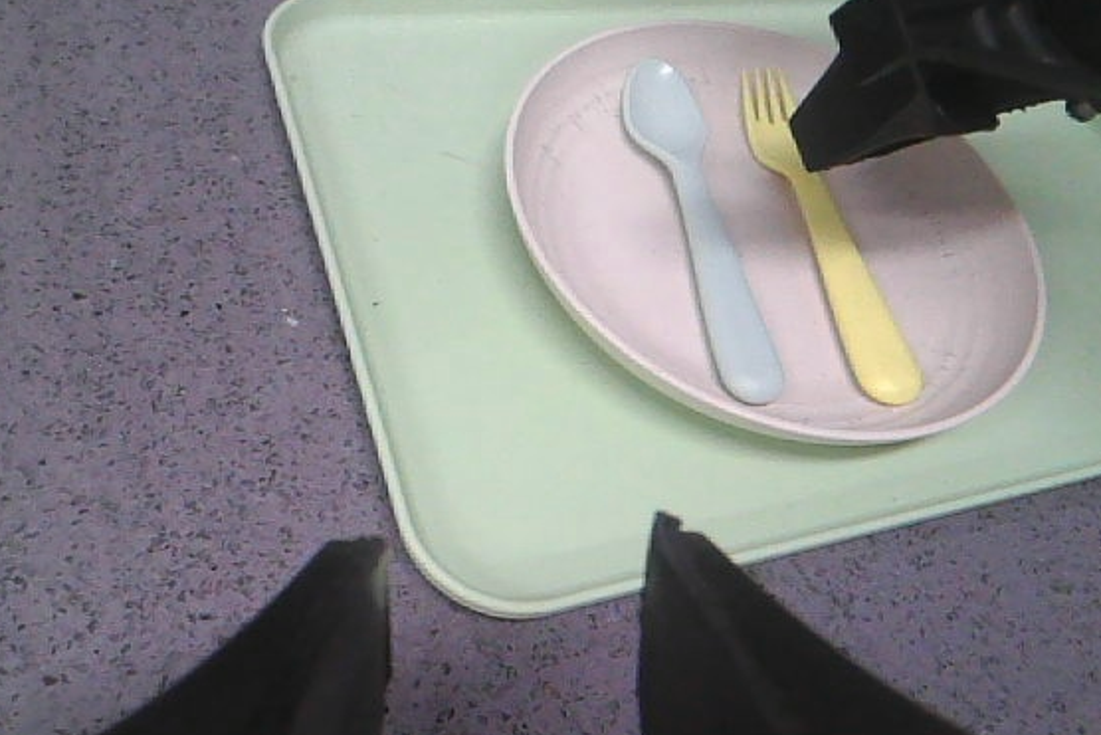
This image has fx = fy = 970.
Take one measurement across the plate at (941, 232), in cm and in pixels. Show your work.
Real size: about 19.5 cm
Edges: (532, 79), (1005, 394)
Size in pixels = sqrt((1005 - 532)^2 + (394 - 79)^2) = 568 px
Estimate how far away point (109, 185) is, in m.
0.330
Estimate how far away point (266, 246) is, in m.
0.328
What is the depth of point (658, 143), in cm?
38.0
